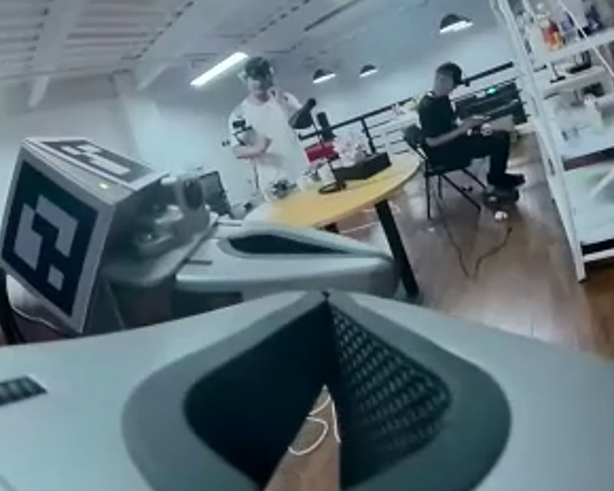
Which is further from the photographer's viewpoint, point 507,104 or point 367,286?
point 507,104

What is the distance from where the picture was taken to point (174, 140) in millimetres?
4316

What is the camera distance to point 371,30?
3.355 m

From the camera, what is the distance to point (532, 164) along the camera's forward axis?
2.476m

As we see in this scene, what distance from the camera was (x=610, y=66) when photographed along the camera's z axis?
50.06 inches

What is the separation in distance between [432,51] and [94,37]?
4055mm

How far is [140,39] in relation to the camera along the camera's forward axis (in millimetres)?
3190

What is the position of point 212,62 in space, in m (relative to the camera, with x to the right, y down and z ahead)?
(-1.379, -2.451, 3.859)

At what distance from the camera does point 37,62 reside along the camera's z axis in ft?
8.437

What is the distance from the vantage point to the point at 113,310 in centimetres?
13.0

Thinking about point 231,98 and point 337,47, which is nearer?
point 337,47

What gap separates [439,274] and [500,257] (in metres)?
0.363

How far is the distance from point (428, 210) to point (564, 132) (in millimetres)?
1530

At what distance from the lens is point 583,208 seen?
4.358 feet

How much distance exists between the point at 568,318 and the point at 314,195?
1243 mm

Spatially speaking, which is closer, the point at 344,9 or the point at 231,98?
the point at 344,9

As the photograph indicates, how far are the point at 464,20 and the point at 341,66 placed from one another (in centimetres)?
169.6

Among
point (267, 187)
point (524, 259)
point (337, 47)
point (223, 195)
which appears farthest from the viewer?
point (223, 195)

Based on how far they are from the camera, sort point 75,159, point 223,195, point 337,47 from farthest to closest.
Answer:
point 223,195
point 337,47
point 75,159

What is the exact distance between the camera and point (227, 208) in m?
4.464

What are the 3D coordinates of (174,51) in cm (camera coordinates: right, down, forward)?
(-173.1, -228.8, 333.5)

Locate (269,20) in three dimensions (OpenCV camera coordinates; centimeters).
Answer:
(-53.2, -282.8, 338.4)

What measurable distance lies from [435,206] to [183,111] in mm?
3772
